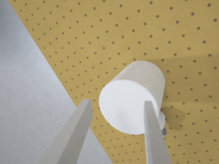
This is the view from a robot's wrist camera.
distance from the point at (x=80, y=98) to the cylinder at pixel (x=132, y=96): 15.8 centimeters
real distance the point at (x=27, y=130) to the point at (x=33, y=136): 9.9 centimeters
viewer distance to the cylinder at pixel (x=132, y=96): 12.9 centimeters
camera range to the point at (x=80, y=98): 26.8 centimeters
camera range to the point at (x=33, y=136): 175.2 centimeters
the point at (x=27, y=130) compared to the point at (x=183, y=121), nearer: the point at (x=183, y=121)
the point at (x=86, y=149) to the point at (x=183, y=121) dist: 139.0 centimeters
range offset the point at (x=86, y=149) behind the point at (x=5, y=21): 21.9 centimeters
